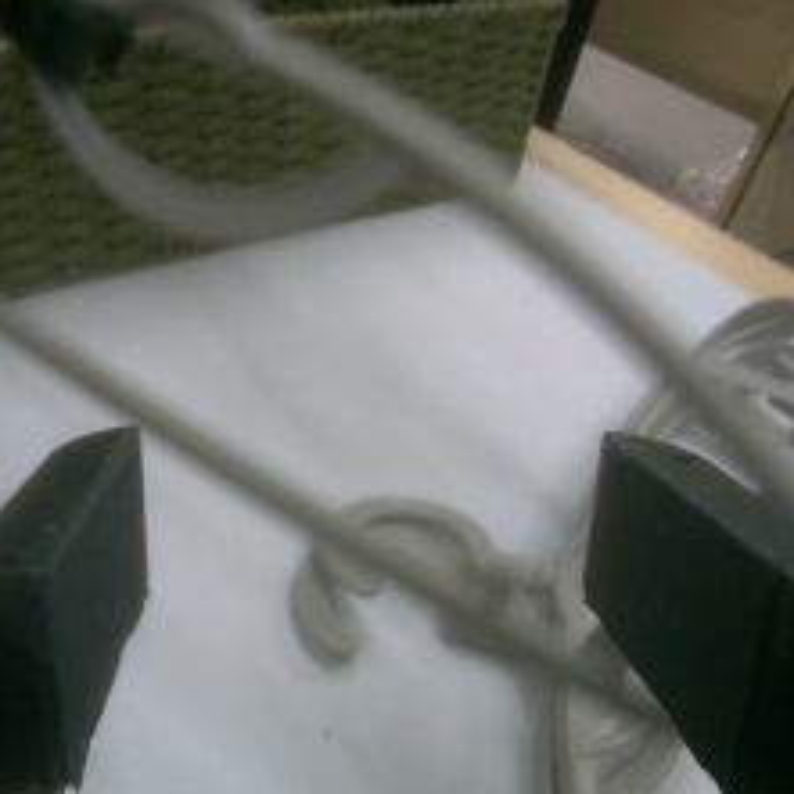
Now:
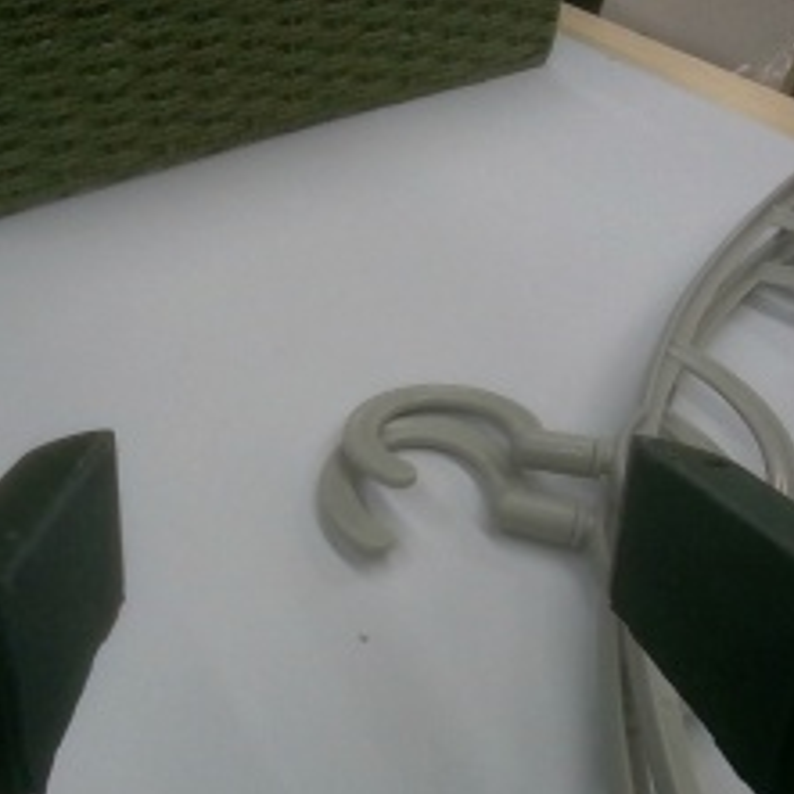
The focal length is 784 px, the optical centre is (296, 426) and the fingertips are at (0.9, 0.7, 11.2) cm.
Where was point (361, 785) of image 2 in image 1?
out of view
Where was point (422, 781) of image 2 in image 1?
out of view
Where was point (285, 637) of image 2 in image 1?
[259, 731]
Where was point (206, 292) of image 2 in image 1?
[195, 391]
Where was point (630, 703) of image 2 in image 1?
out of view
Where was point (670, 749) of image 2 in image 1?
out of view
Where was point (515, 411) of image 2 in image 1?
[471, 528]
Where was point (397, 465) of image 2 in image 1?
[365, 571]
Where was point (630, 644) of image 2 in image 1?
[563, 738]
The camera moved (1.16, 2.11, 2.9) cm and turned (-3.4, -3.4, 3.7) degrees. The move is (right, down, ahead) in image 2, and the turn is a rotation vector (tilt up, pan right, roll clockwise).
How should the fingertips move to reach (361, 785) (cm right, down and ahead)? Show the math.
Match in image 1: out of view, so can't triangulate
Depth by eye: about 19.1 cm
Right of the camera = (x - centre x) * depth / focal length = (361 - 296) * 19.1 / 784 = 1.6 cm
Down from the camera = (y - centre y) * depth / focal length = (785 - 426) * 19.1 / 784 = 8.7 cm
From the fingertips = (right, down, depth) - fingertips = (1.6, 8.7, 19.1) - (0.9, 0.7, 11.2) = (0.7, 8.0, 7.9) cm
Between the fingers? no
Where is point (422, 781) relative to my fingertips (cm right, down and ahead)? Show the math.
Match in image 1: out of view, so can't triangulate
Depth by eye: about 19.1 cm
Right of the camera = (x - centre x) * depth / focal length = (422 - 296) * 19.1 / 784 = 3.1 cm
Down from the camera = (y - centre y) * depth / focal length = (781 - 426) * 19.1 / 784 = 8.6 cm
From the fingertips = (right, down, depth) - fingertips = (3.1, 8.6, 19.1) - (0.9, 0.7, 11.2) = (2.2, 7.9, 7.9) cm
Between the fingers? no
